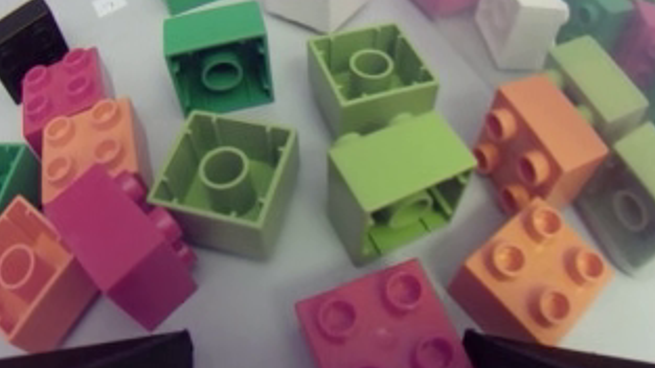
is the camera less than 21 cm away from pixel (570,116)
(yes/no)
yes
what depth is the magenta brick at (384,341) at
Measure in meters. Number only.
0.099
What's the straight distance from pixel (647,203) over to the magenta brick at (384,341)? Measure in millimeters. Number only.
80
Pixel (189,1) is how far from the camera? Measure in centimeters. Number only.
19.1
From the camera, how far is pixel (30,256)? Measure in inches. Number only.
4.3
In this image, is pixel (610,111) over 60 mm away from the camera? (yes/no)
yes
